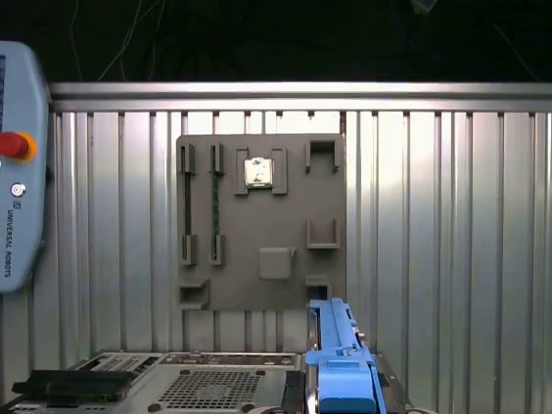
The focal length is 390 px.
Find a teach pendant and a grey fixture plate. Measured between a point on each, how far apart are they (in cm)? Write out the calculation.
Teach pendant: pixel (19, 164), depth ≈ 44.5 cm
Grey fixture plate: pixel (258, 222), depth ≈ 47.3 cm
Difference across the image ≈ 28.4 cm
Depth difference = 47.3 - 44.5 = 2.8 cm
Straight-line distance = √(difference across the image² + depth difference²) = √(28.4² + 2.8²) = 28.5 cm
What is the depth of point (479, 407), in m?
0.487
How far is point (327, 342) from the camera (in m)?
0.163
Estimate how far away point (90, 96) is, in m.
0.480
